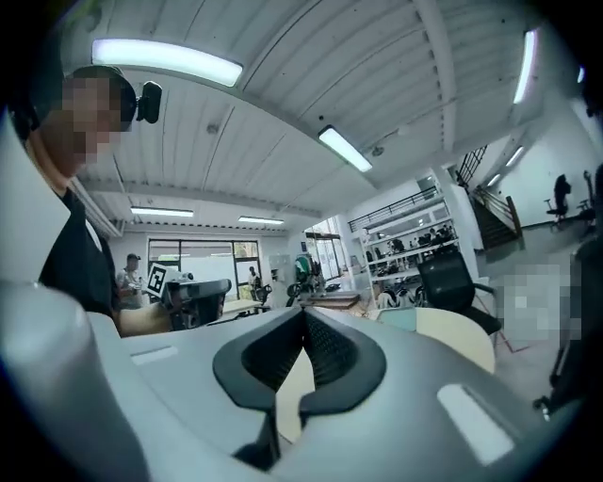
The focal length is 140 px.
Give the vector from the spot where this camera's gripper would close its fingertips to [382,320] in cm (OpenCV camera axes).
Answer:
(51.3, 46.9, 65.1)

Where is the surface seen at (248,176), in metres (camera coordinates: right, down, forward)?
(-0.962, -1.106, 2.311)

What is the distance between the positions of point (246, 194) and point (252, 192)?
13.6 cm

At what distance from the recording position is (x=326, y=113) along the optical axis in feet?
4.619

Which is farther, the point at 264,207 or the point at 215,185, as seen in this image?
the point at 264,207

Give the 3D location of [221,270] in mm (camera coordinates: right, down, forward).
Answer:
(-2611, 1042, 4179)

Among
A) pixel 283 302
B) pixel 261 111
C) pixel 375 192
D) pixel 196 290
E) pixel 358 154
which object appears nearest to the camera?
pixel 196 290

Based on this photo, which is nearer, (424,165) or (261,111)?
(261,111)

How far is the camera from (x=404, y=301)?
2131 mm

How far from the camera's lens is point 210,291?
22.1 cm

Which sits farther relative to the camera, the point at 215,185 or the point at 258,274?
the point at 258,274

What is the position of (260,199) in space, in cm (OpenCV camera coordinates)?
(-97.4, -92.1, 315.8)

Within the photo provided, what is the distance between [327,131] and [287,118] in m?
0.479

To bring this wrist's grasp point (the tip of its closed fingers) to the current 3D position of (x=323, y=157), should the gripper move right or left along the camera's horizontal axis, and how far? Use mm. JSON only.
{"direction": "right", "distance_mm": 370}

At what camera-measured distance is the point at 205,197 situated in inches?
91.66

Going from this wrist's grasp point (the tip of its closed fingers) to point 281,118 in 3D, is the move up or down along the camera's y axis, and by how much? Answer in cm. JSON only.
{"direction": "up", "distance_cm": 131.8}

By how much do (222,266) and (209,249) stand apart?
0.721m

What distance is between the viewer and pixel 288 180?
2.685 metres

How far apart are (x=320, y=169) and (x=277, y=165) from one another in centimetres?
83.9

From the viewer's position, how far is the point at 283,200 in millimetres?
3458

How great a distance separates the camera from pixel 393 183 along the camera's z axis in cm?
299.7

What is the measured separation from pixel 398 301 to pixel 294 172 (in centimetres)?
308.8

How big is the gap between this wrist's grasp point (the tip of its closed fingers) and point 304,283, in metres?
5.658

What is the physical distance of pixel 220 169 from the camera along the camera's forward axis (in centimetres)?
196.6

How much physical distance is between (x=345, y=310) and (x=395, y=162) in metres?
3.572

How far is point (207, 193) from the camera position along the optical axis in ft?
7.759

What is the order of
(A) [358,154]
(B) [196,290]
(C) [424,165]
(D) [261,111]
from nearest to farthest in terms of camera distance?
1. (B) [196,290]
2. (D) [261,111]
3. (A) [358,154]
4. (C) [424,165]
